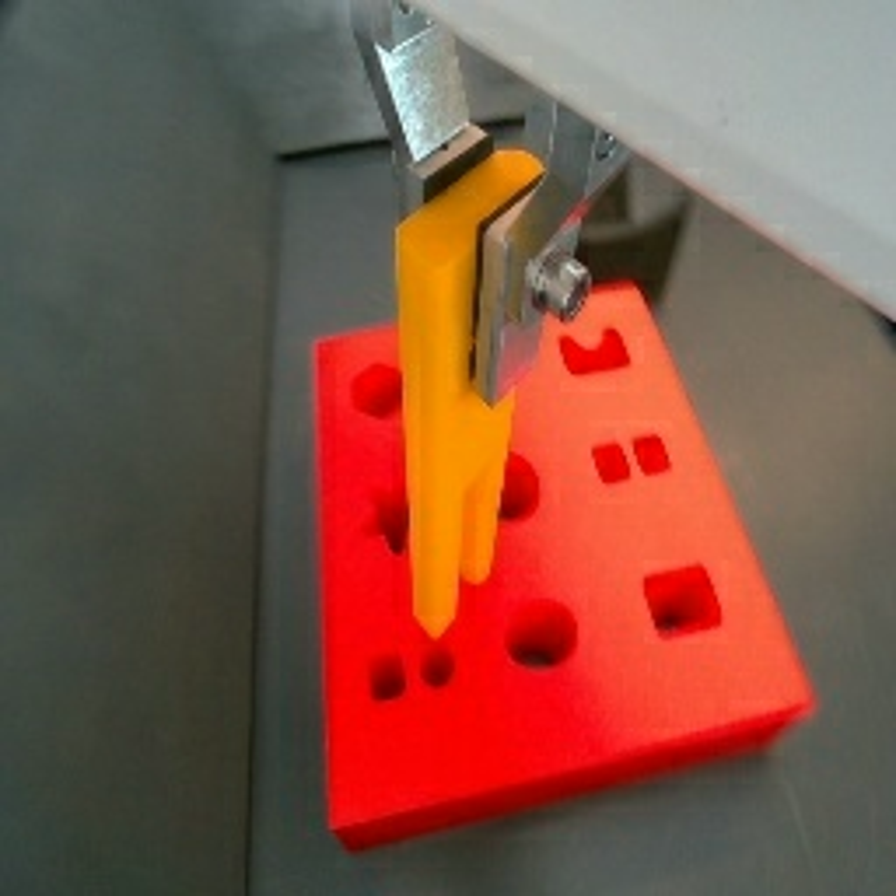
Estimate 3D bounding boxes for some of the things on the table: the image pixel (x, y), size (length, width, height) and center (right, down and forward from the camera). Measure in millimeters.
red block with holes: [624, 624]; [228, 227, 50]; [44, 38, 332] mm

